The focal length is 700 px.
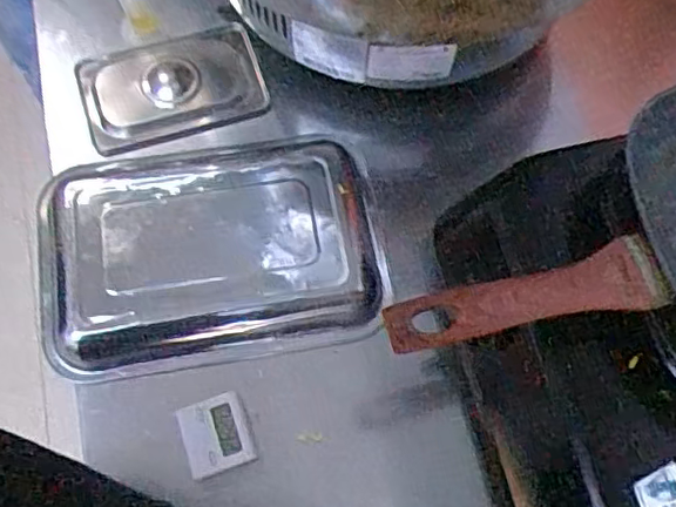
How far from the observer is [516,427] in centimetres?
54.0

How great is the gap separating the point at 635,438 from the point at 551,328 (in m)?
0.100

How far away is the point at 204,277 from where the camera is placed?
0.573 m

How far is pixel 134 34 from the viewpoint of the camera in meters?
0.656

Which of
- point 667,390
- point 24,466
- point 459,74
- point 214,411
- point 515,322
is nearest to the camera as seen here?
point 24,466

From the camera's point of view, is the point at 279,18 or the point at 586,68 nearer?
the point at 279,18

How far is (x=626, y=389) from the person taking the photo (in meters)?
0.511

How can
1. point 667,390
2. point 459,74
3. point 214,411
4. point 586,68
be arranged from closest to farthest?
point 667,390 < point 214,411 < point 459,74 < point 586,68

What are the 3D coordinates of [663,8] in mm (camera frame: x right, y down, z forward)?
(385, -289, 829)

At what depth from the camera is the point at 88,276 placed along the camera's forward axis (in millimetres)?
565

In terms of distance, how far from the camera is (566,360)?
52.4 cm

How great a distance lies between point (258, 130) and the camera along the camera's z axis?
64.2 cm

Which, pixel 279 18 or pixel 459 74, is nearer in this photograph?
pixel 279 18

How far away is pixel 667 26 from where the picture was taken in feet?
2.774

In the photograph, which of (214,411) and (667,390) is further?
(214,411)

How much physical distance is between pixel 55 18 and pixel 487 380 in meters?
0.526

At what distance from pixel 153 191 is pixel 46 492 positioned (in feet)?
1.003

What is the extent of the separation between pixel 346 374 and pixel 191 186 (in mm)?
209

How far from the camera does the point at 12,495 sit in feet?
1.114

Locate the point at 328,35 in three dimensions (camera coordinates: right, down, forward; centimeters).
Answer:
(-0.8, -17.3, 55.7)

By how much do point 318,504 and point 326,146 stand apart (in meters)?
0.310

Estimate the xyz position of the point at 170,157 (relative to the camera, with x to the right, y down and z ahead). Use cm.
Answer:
(-14.8, -8.5, 62.2)

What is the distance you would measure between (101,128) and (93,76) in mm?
54
